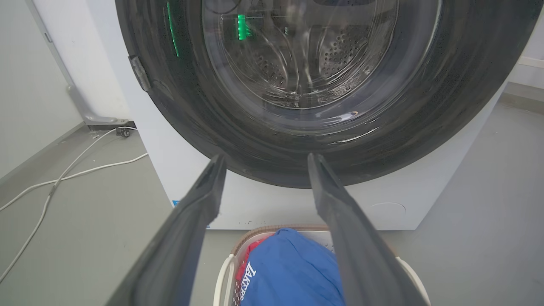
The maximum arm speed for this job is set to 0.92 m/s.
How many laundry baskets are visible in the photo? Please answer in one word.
One
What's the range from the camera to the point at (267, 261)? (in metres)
0.363 m
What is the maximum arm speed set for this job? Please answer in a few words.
0.92 m/s
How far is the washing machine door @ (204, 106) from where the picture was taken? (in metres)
0.312 m
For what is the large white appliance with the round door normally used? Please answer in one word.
Washing
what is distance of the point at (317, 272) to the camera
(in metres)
0.359 m
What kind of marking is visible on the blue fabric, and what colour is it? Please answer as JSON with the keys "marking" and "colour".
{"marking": "lettering", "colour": "white"}
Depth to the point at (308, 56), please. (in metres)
0.328 m
